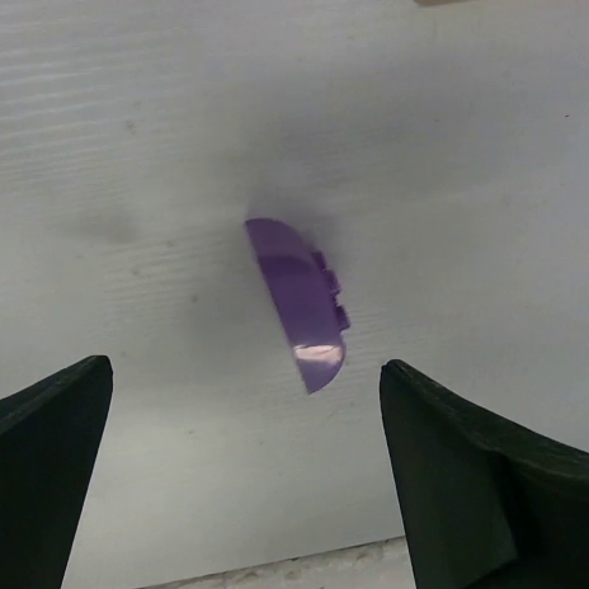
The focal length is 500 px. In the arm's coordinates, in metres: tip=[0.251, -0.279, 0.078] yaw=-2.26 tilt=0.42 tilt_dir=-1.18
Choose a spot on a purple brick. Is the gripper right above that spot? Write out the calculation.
Purple brick: at (301, 302)
Where the gripper would land: (219, 288)
Offset right in the picture ≈ 0.027 m
Offset up in the picture ≈ 0.002 m
Picture right, in the arm's axes = (cos(yaw), sin(yaw)) = (cos(-2.26), sin(-2.26)) = (-0.636, -0.772)
Picture up, in the arm's axes = (-sin(yaw), cos(yaw)) = (0.772, -0.636)
Move = offset right * picture right + offset up * picture up = 0.027 * (-0.636, -0.772) + 0.002 * (0.772, -0.636) = (-0.016, -0.022) m
Goal = tip + move = (0.251, -0.279) + (-0.016, -0.022) = (0.235, -0.301) m
Length of the move = sqrt((-0.016)^2 + (-0.022)^2) = 0.027 m
Lined up (within 0.02 m)? 0.027 >= 0.02, so no
